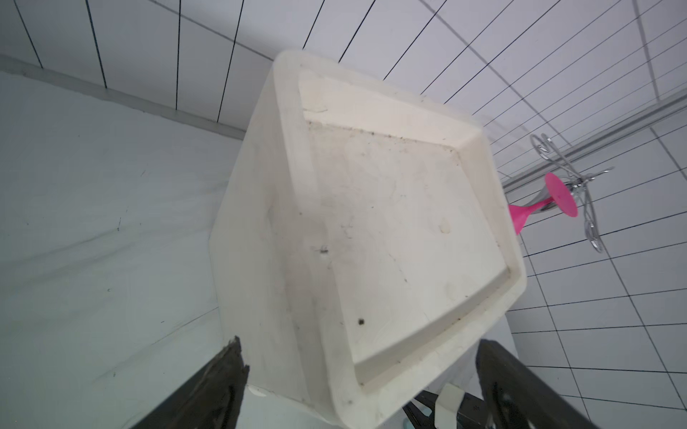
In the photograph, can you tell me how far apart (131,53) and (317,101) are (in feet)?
1.001

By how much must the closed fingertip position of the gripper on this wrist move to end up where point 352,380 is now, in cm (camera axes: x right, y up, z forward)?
(-0.1, -3.2, 3.2)

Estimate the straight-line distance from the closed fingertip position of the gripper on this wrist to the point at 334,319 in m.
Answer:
0.037

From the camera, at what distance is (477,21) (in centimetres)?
33.1

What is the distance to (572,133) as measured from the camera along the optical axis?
0.580 meters

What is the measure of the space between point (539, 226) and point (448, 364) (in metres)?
0.703

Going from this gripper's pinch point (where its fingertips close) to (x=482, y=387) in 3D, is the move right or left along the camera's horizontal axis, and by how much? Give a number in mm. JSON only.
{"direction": "right", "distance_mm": 48}

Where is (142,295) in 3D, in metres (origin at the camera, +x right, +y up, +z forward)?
(-0.243, -0.086, 0.275)

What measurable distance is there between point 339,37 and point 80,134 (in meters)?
0.348

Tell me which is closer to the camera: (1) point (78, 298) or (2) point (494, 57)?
(1) point (78, 298)

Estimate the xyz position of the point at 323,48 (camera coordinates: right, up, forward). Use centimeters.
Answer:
(-4.3, 21.7, 33.4)

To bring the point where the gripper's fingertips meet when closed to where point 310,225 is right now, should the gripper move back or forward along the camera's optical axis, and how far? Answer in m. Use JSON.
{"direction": "forward", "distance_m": 0.039}

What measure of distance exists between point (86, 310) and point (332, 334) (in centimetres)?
29.1

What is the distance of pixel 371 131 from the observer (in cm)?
23.4

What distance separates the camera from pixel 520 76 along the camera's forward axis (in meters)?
0.420

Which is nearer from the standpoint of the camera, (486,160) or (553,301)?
(486,160)

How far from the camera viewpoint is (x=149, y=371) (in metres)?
0.255

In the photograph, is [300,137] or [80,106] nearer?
[300,137]

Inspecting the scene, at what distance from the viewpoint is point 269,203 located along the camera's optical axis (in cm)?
16.1

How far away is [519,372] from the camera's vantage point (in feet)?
0.243

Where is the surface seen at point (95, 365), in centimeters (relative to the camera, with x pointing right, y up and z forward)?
(-25.5, -13.8, 23.6)

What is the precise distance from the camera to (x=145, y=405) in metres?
0.245

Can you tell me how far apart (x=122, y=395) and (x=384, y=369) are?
10.86 inches

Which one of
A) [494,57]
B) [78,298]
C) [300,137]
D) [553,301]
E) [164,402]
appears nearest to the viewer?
[164,402]

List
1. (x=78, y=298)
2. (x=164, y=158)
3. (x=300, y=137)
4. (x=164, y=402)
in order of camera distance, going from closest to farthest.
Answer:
(x=164, y=402), (x=300, y=137), (x=78, y=298), (x=164, y=158)

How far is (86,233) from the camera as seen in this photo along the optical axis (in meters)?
0.267

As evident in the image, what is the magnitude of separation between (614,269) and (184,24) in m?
0.924
